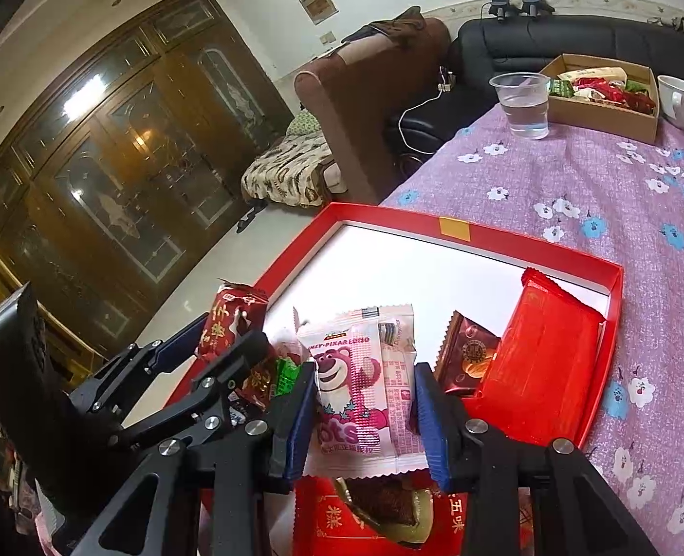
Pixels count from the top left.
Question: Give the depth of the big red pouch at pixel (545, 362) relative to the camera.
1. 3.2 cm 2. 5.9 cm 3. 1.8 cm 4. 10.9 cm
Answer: 4

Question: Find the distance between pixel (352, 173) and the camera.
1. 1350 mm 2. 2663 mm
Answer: 1

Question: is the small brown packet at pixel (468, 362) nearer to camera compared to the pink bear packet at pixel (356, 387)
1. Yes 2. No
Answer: 2

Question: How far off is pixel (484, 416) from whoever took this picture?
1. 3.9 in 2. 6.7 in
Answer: 1

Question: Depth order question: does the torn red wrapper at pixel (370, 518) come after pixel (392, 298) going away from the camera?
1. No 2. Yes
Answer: 1

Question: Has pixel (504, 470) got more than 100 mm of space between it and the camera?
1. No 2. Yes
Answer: 1

